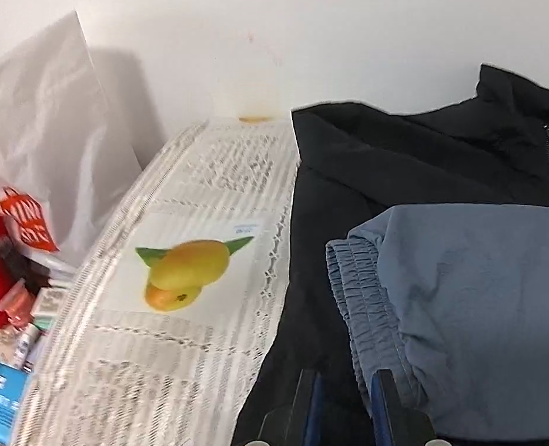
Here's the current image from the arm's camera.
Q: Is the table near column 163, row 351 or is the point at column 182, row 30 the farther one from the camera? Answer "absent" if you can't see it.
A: the point at column 182, row 30
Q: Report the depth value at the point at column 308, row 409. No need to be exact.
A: 87 mm
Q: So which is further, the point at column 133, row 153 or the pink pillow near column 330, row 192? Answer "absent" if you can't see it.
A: absent
